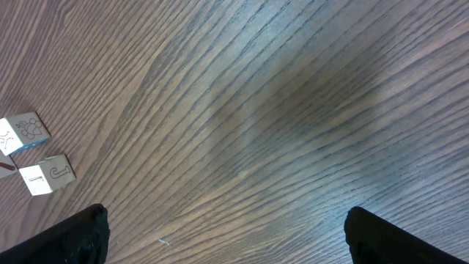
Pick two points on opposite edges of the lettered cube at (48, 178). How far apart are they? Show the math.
True size ≈ 3.0 cm
Opposite edges: (42, 161), (53, 190)
Apparent size = √((53 − 42)² + (190 − 161)²) = 31 px
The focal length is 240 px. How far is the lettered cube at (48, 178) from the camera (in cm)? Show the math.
Distance = focal length × true size / apparent size = 240 × 3.0 / 31 = 23.2 cm
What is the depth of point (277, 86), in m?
0.176
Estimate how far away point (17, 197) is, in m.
0.300
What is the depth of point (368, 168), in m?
0.177
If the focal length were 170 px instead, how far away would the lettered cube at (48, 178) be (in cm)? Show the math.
Distance = focal length × true size / apparent size = 170 × 3.0 / 31 = 16.5 cm
